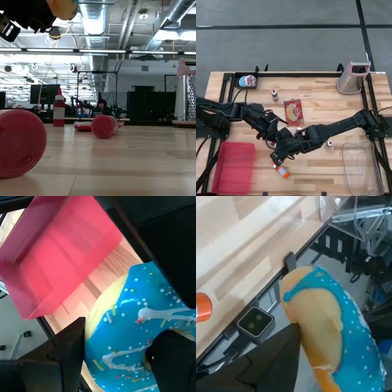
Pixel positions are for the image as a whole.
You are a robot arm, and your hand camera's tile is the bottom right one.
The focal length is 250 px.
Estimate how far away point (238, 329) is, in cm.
38.5
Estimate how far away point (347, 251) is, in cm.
79.1
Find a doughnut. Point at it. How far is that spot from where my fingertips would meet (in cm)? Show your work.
Where the fingertips would meet: at (351, 333), depth ~ 11.0 cm
Doughnut: at (334, 349), depth ~ 10.5 cm
Ahead = object depth - fingertip depth = 10.5 - 11.0 = -0.5 cm
Right of the fingertips ~ -0.7 cm
Down from the fingertips ~ 0.6 cm
Distance = sqrt(ahead**2 + right**2 + down**2) = sqrt((-0.5)**2 + (-0.7)**2 + 0.6**2) = 1.0 cm
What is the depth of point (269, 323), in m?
0.392
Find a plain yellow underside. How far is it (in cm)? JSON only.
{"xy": [320, 327], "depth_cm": 10.6}
